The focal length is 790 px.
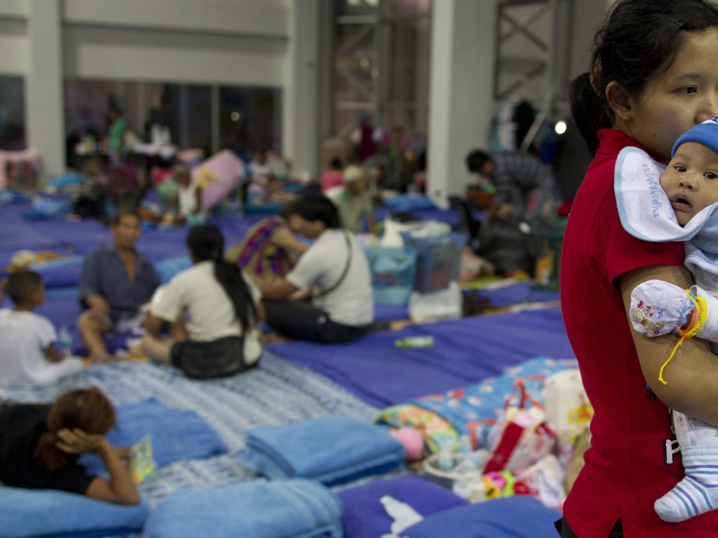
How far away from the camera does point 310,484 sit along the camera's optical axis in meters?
2.77

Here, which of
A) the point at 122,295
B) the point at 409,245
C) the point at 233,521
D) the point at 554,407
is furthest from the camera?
the point at 409,245

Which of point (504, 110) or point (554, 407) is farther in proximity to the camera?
point (504, 110)

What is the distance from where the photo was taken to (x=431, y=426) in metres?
3.48

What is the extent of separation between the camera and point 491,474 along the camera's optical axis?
10.1ft

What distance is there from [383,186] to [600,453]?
12.2m

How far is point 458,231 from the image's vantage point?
7.74 m

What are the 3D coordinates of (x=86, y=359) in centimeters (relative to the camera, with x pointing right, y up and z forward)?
(-162, -54, 477)

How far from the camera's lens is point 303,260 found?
16.5 ft

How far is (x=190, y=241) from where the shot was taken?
4.43 metres

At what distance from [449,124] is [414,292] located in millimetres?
5718

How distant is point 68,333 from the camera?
5049mm

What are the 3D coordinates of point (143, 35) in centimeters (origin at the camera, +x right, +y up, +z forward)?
(-389, 424, 1441)

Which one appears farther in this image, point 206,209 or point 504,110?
point 504,110

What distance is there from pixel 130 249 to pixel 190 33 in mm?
10722

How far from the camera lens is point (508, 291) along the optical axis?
21.2 feet

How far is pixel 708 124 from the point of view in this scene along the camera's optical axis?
0.99m

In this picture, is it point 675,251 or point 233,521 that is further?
point 233,521

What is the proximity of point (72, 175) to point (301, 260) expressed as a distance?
9412 millimetres

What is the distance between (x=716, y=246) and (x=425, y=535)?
161 centimetres

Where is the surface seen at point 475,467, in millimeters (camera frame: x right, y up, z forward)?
(469, -797, 3140)

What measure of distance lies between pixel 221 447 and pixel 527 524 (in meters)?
1.57

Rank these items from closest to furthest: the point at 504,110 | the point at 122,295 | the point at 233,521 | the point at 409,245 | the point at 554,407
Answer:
the point at 233,521, the point at 554,407, the point at 122,295, the point at 409,245, the point at 504,110
